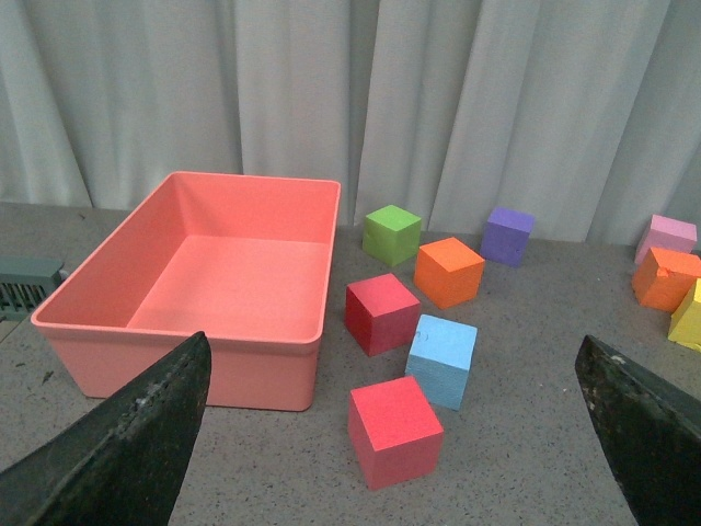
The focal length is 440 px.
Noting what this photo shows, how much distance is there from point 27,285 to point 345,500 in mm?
489

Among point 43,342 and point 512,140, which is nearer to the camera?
point 43,342

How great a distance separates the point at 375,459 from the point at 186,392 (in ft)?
0.904

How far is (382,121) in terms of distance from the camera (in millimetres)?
632

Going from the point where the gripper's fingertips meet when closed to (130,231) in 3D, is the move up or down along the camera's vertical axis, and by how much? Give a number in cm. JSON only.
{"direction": "up", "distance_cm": 6.2}

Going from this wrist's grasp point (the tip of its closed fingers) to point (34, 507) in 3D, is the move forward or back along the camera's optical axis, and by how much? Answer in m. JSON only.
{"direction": "back", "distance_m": 0.047}

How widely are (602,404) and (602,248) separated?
28.70 inches

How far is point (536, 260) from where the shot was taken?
675 millimetres

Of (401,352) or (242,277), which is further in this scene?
(242,277)

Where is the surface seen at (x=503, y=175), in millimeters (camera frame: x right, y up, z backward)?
(241, 147, -686)

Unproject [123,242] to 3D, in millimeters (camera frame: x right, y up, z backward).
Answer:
(-252, 30, -484)

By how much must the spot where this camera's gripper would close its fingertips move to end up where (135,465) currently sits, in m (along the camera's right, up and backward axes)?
(-0.045, -0.013, 0.032)

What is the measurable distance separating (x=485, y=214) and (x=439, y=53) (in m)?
0.252

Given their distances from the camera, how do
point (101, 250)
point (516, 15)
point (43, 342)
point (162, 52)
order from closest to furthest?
point (101, 250), point (43, 342), point (516, 15), point (162, 52)

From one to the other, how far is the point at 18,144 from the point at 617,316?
0.927m

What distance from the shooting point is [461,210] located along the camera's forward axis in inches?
27.62

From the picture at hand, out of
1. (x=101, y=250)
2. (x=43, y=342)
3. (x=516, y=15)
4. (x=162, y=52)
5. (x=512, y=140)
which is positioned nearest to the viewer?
(x=101, y=250)

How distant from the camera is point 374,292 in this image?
0.480 meters

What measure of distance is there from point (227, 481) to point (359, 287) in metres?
0.229

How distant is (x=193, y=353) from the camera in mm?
89

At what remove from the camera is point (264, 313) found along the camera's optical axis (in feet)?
1.723

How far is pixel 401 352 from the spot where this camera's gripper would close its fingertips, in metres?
0.396

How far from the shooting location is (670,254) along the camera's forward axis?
58.2 centimetres

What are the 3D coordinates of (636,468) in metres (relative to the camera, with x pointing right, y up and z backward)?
(0.054, -0.037, -0.081)

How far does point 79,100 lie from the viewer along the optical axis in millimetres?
666

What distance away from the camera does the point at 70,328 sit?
1.148 ft

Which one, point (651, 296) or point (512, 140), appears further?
point (512, 140)
